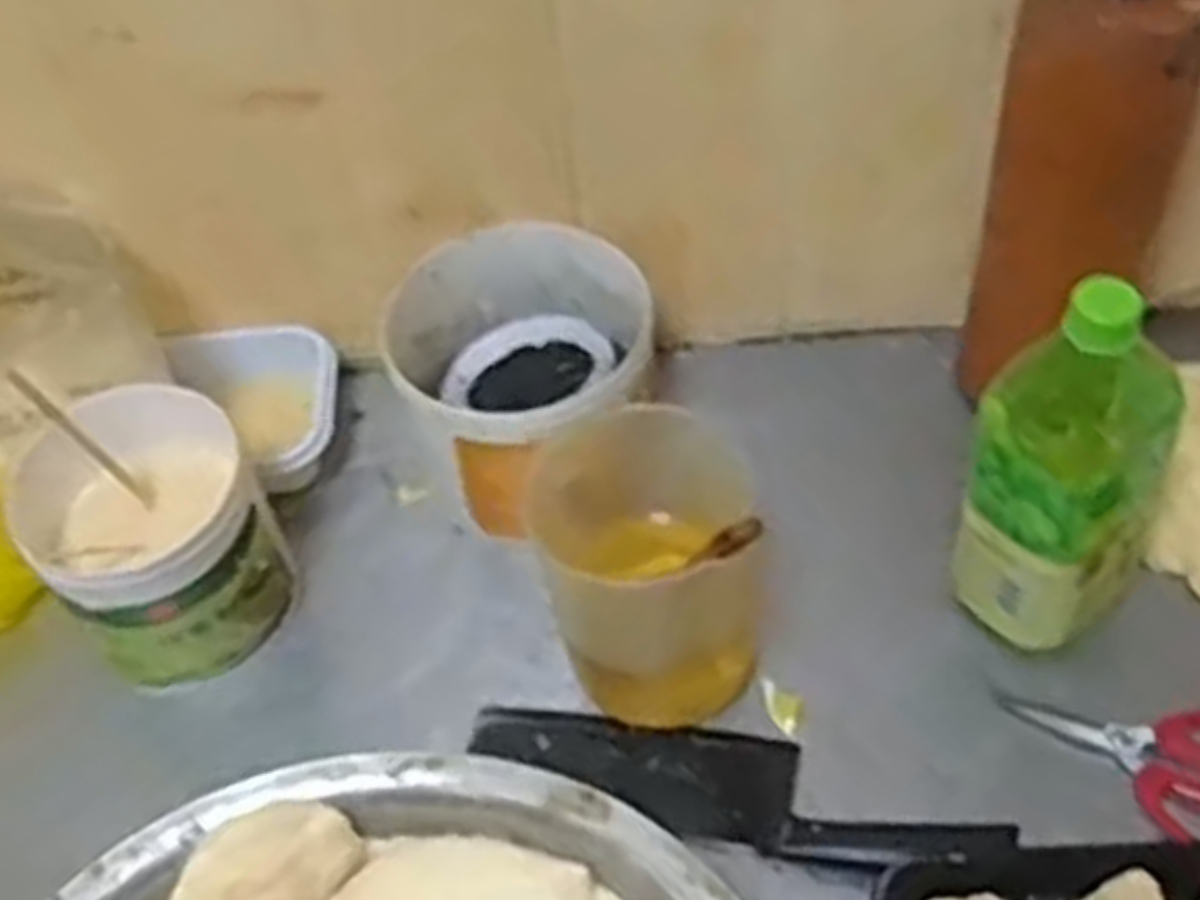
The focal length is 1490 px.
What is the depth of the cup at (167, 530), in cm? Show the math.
Endpoints: (155, 383), (155, 688)
Real span: about 16.5 cm
Span in pixels = 688 - 383 = 305 px
Distance = focal length * real span / span in pixels = 1490 * 16.5 / 305 = 80.6 cm
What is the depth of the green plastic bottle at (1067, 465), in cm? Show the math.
Endpoints: (1117, 275), (1010, 647)
Real span: about 19.2 cm
Span in pixels = sqrt((1117 - 1010)^2 + (647 - 275)^2) = 387 px
Distance = focal length * real span / span in pixels = 1490 * 19.2 / 387 = 73.9 cm
